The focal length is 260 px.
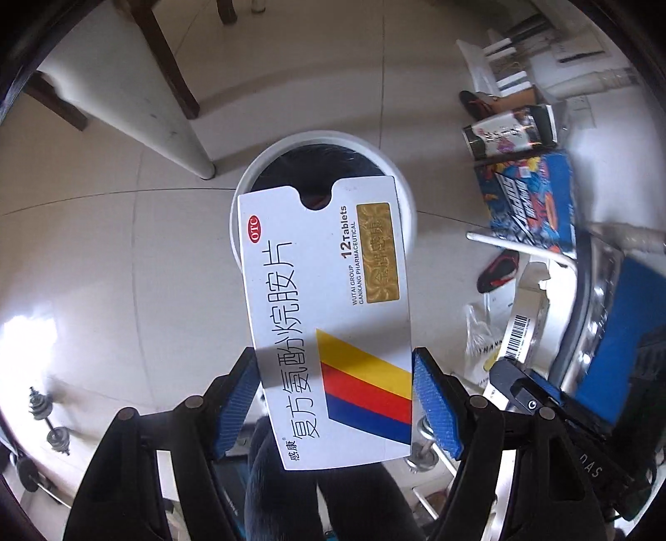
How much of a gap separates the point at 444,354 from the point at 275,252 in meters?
0.826

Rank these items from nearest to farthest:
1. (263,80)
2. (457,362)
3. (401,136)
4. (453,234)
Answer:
(263,80), (401,136), (453,234), (457,362)

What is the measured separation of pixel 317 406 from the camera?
85 millimetres

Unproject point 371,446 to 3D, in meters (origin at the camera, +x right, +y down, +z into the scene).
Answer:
(0.015, 0.066, 0.087)

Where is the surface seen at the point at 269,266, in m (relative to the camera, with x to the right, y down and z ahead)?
(-0.022, -0.005, 0.083)

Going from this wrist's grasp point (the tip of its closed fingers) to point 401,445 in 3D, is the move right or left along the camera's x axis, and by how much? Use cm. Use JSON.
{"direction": "right", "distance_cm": 2.8}

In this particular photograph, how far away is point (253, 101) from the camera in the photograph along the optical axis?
1.603ft

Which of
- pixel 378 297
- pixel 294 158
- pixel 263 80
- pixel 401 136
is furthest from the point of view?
pixel 401 136

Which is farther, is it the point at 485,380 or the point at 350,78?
the point at 485,380

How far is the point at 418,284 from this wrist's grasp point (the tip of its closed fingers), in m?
0.608

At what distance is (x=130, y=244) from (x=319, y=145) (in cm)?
51.8

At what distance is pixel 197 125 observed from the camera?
467mm

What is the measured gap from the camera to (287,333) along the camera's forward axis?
0.277 ft

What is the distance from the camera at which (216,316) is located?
568 mm

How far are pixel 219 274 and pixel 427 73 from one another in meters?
0.862

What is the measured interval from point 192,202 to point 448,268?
0.712 meters

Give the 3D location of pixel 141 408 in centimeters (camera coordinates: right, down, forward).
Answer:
(-59.9, 38.7, 54.7)

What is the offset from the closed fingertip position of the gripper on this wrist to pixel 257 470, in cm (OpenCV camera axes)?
(-14.6, 31.9, 23.8)

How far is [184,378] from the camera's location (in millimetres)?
571

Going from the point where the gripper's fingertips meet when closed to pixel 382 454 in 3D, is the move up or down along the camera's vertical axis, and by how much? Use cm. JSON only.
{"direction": "down", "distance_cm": 3.6}

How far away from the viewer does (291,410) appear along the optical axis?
0.085 metres

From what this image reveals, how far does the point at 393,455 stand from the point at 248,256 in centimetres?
9.7

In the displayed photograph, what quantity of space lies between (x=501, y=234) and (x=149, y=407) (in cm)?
123.4

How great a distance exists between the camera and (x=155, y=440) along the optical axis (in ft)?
0.160

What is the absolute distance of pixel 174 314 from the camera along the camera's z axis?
1.766 feet

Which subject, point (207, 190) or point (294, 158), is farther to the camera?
point (207, 190)

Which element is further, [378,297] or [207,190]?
[207,190]
